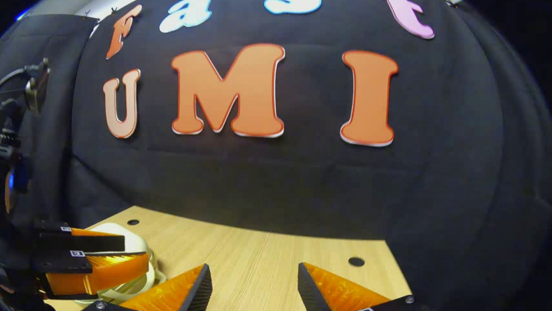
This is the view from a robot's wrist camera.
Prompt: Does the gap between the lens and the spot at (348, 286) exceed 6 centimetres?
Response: yes

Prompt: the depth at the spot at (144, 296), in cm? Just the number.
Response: 7.3

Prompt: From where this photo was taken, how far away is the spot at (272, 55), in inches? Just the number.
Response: 20.0

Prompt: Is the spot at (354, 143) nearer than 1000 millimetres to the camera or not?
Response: yes

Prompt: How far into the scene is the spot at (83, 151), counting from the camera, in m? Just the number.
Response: 0.710

